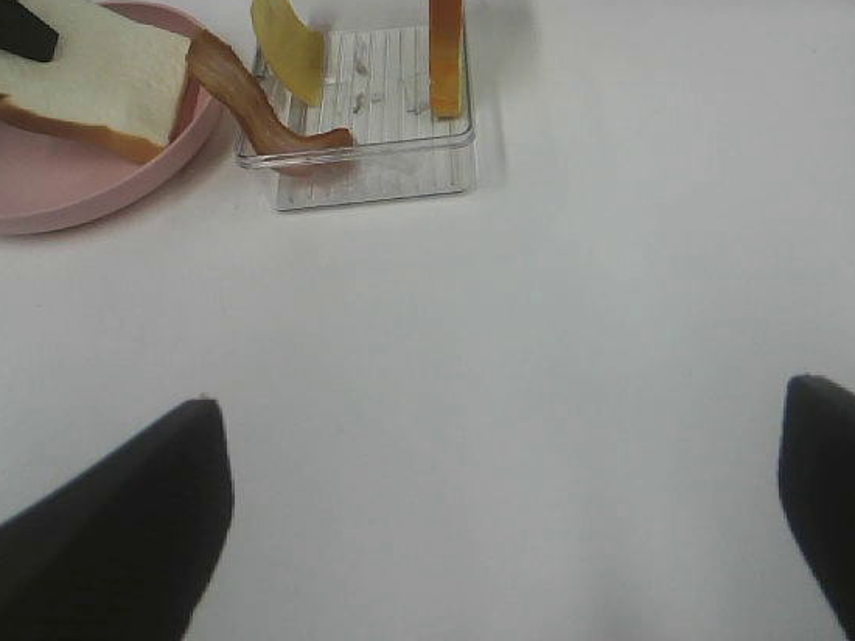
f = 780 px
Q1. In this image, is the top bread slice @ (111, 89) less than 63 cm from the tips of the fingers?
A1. yep

